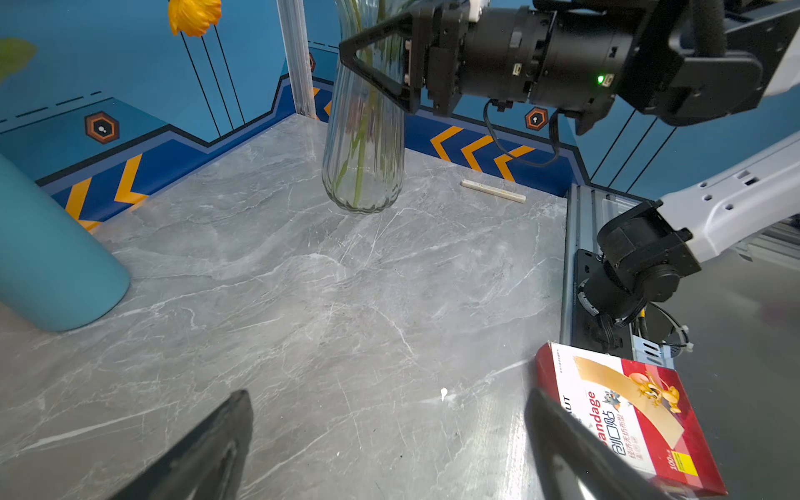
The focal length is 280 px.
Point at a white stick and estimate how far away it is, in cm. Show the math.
Pixel: (471, 184)
Endpoints: (460, 182), (525, 199)
Span in pixels = sqrt((525 - 460)^2 + (199 - 182)^2) = 67 px
Actual span ≈ 13.5 cm
Distance from the camera = focal length * actual span / span in pixels = 280 * 13.5 / 67 = 56.4 cm
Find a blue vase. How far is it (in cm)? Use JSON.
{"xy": [65, 280], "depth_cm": 31.1}
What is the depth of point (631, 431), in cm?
27.1
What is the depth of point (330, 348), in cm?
35.1
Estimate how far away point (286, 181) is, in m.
0.568
